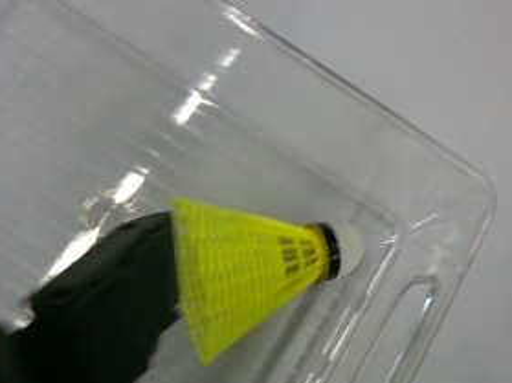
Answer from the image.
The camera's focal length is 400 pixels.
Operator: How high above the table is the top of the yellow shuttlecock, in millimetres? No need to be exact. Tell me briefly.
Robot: Its top is 51 mm up.
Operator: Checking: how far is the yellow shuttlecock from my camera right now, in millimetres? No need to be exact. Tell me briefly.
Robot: Depth: 146 mm.
